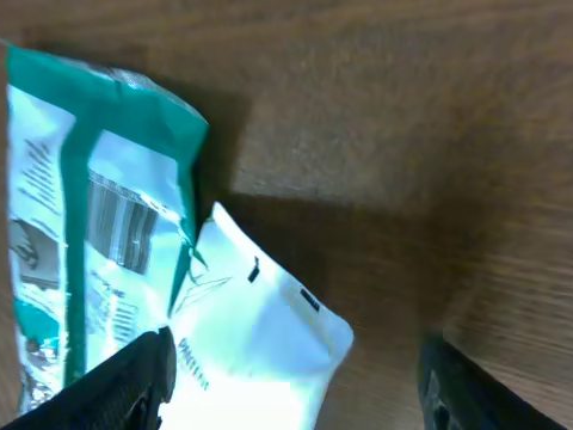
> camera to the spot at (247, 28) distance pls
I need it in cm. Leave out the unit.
12.4
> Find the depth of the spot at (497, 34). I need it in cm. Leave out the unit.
8.7
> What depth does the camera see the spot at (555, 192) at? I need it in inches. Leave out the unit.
3.3
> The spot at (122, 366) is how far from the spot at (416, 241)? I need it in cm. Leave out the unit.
7.6
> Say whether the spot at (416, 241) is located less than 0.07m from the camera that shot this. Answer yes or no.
No
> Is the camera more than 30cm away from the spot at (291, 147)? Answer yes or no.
No
